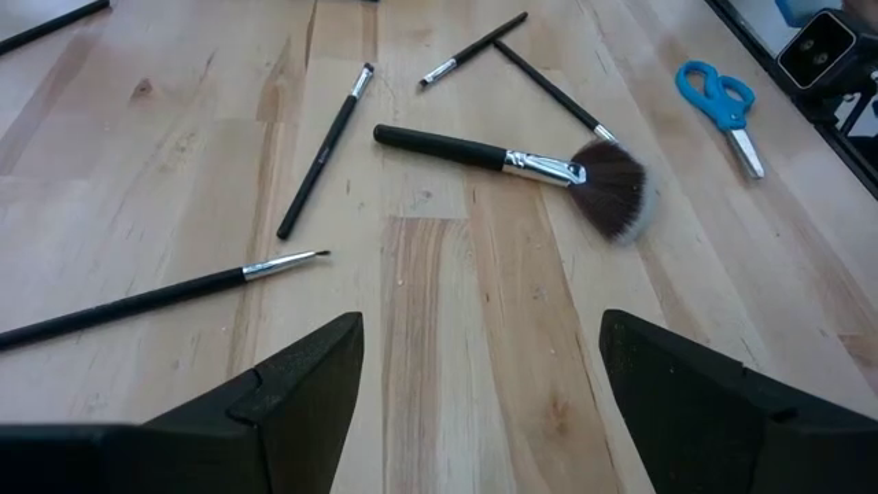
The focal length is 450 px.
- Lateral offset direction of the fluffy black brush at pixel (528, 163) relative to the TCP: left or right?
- right
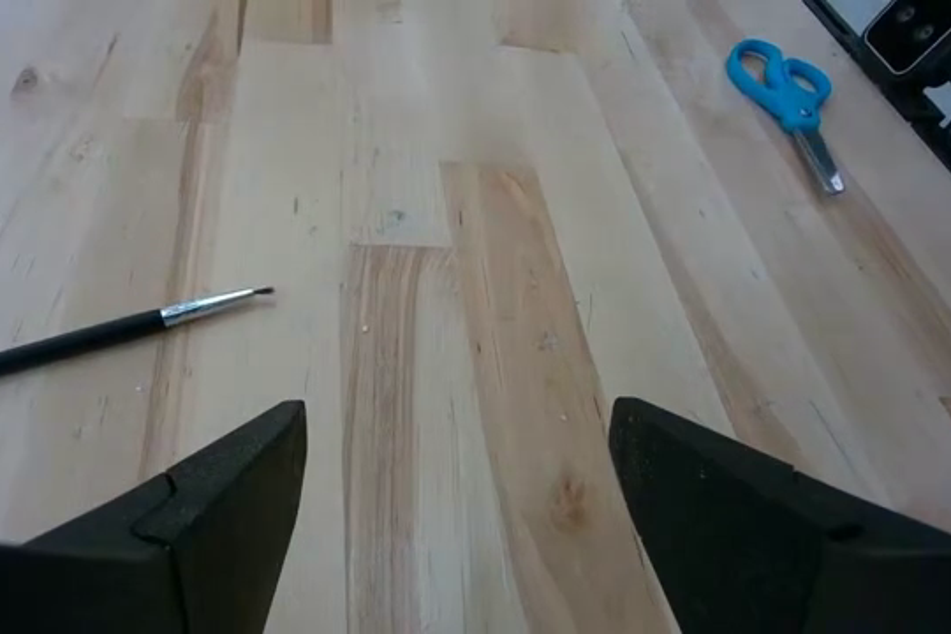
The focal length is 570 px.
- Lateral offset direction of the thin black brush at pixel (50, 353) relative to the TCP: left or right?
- left
